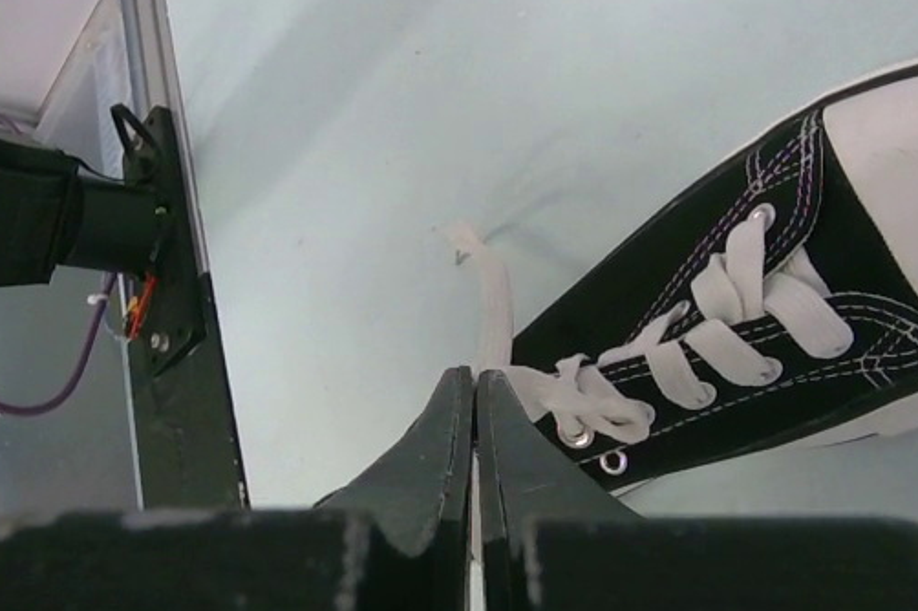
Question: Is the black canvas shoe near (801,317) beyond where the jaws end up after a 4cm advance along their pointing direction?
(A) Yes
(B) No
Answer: B

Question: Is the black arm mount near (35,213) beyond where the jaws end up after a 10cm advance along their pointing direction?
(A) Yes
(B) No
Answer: A

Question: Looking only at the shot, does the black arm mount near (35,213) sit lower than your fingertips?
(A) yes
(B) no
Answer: B

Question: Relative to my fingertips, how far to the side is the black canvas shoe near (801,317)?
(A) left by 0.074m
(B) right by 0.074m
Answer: B

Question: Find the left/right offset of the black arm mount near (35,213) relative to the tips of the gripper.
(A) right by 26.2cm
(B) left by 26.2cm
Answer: B

